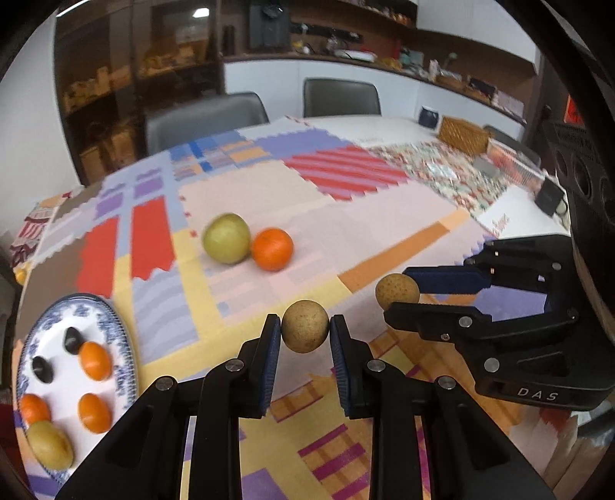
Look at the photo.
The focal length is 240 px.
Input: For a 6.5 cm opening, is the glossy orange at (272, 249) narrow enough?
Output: yes
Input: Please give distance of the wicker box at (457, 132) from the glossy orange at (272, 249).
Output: 78.7 cm
